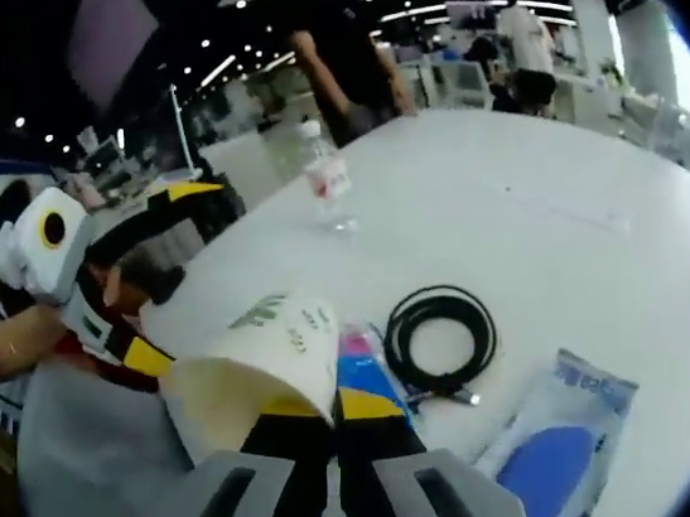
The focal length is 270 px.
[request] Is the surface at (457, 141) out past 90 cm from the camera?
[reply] No
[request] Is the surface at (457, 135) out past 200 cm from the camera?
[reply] No
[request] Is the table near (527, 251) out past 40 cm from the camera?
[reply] No
